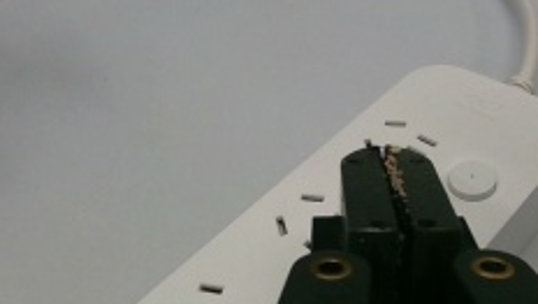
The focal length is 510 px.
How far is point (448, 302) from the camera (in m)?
0.076
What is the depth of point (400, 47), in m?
0.278
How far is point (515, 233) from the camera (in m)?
0.161
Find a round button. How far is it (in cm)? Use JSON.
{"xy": [471, 179], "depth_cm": 16.1}
